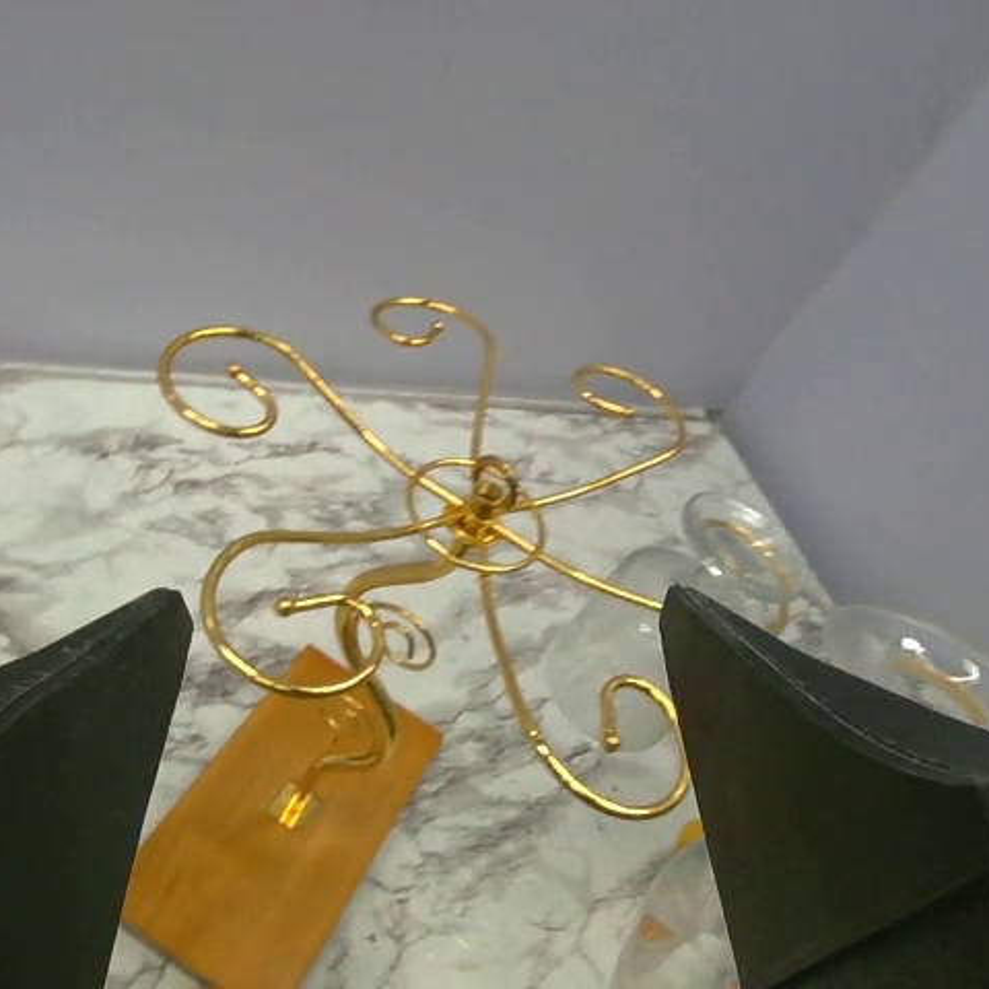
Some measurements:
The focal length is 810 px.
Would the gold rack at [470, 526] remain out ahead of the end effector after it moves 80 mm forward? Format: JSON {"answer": true}
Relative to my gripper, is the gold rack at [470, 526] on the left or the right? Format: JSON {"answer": "right"}
